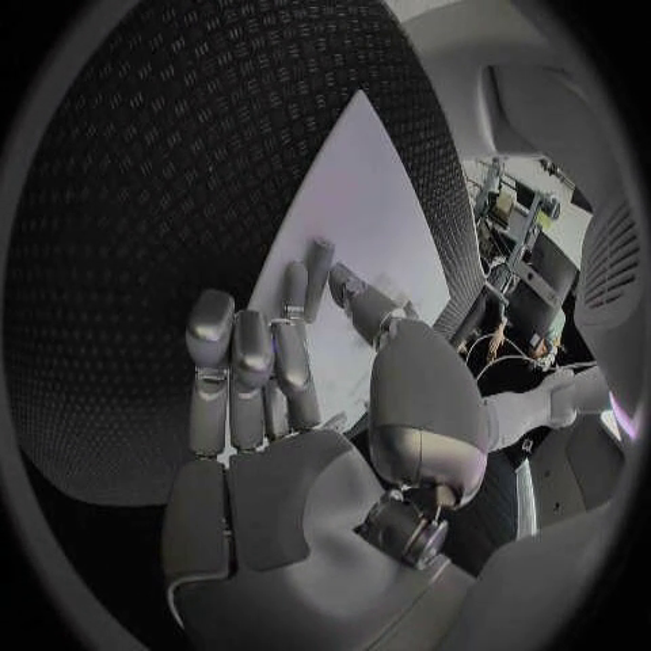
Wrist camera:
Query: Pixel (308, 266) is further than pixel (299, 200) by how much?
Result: 2.7 cm
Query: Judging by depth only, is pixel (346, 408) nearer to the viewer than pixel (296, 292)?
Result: no
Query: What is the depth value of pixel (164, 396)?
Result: 12.0 cm
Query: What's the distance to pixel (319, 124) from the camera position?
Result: 8.1 cm
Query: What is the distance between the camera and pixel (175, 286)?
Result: 8.9 cm
